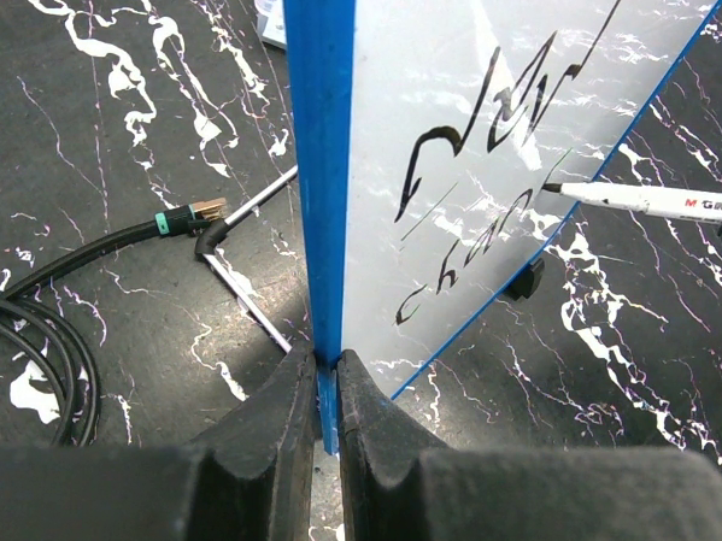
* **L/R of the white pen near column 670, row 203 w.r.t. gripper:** Right
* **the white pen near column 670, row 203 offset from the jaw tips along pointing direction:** 5.4 cm
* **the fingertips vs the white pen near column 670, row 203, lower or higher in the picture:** Lower
